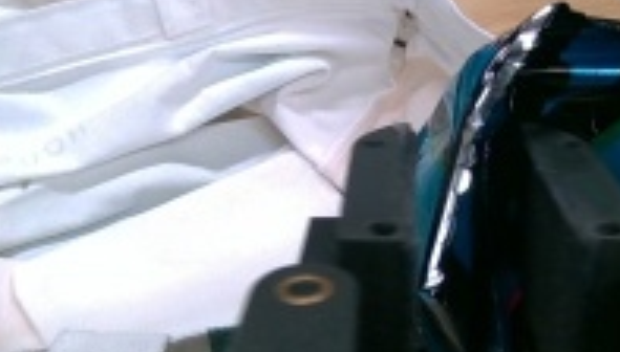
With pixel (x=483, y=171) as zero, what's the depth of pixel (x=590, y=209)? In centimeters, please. Depth difference is -2.1 centimeters.
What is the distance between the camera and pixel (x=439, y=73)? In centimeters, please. Somewhere near 33.2 centimeters.
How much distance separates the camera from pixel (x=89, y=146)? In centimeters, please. Somewhere near 33.6 centimeters.
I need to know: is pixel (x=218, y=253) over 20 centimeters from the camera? Yes.
